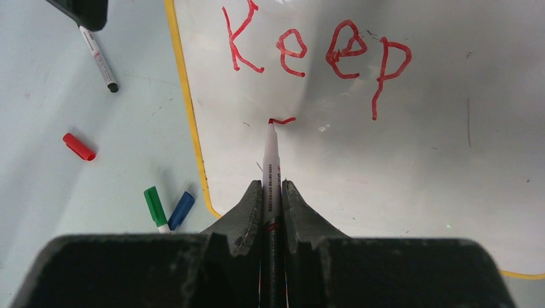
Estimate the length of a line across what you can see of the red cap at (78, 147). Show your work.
Actual size ≈ 4.6 cm
Edges: (64, 135), (93, 159)
Size in the image = √((93 − 64)² + (159 − 135)²) = 38 px
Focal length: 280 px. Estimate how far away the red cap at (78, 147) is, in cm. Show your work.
Depth = focal length × actual size ÷ size in the image = 280 × 4.6 ÷ 38 = 33.9 cm
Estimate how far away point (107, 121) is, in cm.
32.9
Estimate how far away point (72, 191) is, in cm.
32.0
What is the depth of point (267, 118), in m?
0.19
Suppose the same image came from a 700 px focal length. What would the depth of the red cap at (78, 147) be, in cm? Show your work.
Depth = focal length × actual size ÷ size in the image = 700 × 4.6 ÷ 38 = 84.7 cm
